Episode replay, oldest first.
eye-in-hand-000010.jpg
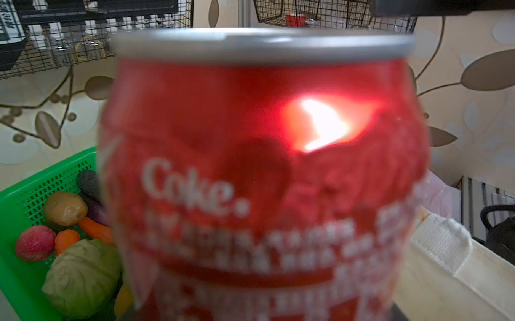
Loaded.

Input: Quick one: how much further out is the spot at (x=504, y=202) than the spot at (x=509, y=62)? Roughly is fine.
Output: 0.09 m
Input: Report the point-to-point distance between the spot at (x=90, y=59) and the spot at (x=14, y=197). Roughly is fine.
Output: 0.30 m
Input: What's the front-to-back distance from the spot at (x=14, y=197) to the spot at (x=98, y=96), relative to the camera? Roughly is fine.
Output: 0.07 m
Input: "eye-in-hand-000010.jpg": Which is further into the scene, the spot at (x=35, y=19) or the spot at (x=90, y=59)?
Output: the spot at (x=90, y=59)
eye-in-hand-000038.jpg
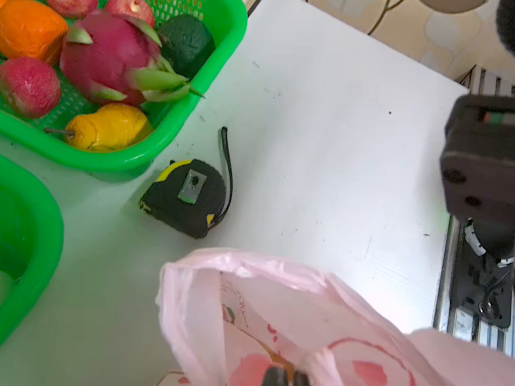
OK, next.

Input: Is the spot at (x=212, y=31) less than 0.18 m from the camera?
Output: no
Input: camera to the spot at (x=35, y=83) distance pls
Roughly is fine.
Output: 0.37 m
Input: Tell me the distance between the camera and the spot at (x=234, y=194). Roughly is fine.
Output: 0.41 m
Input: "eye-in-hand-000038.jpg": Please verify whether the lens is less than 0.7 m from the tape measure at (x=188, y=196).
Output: yes
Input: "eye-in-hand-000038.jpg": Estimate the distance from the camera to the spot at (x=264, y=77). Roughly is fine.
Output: 0.49 m
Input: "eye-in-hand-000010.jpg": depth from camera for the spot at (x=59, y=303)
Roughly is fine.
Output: 0.36 m
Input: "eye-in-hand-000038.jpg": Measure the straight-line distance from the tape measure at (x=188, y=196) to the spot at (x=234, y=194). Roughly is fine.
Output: 0.06 m
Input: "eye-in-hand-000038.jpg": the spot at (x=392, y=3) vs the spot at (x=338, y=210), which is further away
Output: the spot at (x=392, y=3)
